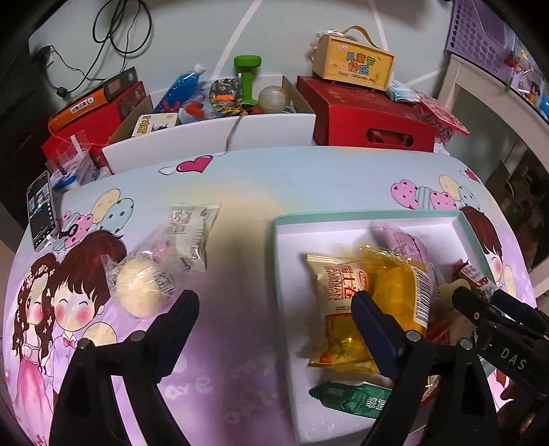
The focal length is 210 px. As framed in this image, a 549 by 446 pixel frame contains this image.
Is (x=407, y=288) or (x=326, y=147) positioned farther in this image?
(x=326, y=147)

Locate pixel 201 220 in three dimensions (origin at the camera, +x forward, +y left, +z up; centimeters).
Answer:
(21.3, 7.6, 1.7)

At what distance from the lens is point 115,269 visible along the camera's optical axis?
0.149m

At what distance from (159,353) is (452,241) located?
0.349m

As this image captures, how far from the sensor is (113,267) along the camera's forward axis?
0.152 m

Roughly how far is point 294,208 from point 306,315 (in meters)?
0.126

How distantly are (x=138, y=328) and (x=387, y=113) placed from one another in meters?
0.567

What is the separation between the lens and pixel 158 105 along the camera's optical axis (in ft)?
1.449

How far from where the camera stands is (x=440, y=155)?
0.346m

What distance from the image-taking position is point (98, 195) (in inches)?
10.12

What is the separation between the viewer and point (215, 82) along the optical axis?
0.423 meters

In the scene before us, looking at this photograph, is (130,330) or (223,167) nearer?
(130,330)

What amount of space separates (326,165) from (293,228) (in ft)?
0.464

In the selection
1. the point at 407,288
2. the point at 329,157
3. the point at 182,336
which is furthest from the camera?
the point at 329,157

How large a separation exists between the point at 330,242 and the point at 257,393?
0.544 ft

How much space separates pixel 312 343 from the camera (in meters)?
0.165

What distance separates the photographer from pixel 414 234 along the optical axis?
0.231 metres

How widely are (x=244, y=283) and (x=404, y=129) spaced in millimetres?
485

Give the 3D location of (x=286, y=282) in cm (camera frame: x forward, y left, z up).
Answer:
(19.6, -1.2, -4.4)

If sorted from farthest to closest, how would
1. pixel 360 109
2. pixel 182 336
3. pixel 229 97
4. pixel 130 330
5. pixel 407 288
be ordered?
pixel 229 97 → pixel 360 109 → pixel 130 330 → pixel 407 288 → pixel 182 336

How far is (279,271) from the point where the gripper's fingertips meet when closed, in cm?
7.0

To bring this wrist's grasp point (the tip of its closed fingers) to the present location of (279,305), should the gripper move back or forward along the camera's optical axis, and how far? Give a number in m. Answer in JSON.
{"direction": "forward", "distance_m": 0.049}

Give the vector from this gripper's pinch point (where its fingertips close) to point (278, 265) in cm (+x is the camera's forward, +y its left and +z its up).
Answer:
(6.9, -0.5, 0.7)

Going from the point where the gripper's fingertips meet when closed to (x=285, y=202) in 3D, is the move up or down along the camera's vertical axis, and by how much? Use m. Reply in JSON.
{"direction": "up", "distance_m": 0.075}

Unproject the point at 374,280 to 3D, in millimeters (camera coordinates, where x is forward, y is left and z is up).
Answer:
(154, -81, -36)

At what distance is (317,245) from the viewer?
219mm

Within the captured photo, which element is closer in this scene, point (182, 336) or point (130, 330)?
point (182, 336)
